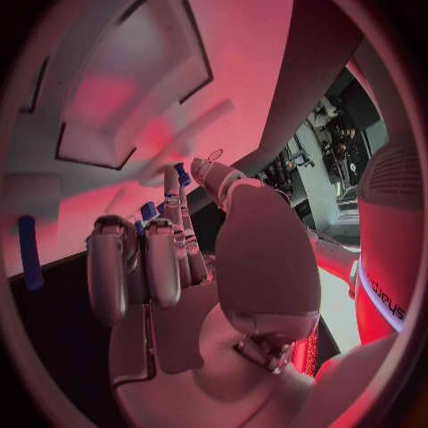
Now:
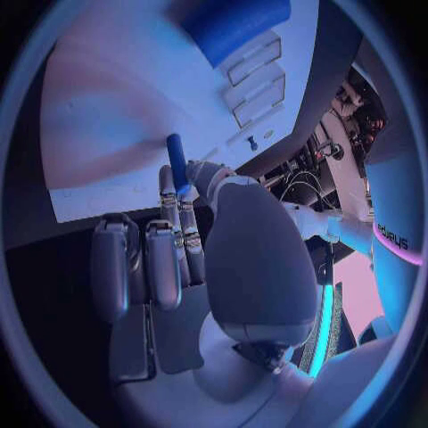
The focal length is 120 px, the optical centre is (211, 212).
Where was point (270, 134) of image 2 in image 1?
[221, 153]
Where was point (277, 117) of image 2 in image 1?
[227, 127]
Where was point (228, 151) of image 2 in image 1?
[149, 187]
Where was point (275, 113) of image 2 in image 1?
[221, 120]
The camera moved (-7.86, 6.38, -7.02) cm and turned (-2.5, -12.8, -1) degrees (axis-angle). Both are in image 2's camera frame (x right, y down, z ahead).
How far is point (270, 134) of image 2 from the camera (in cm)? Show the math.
In image 1: (221, 153)
Lens distortion: too large to triangulate
Depth ~ 22.1 cm
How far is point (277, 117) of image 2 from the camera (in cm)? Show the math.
In image 1: (227, 127)
Lens distortion: too large to triangulate
Depth ~ 17.4 cm
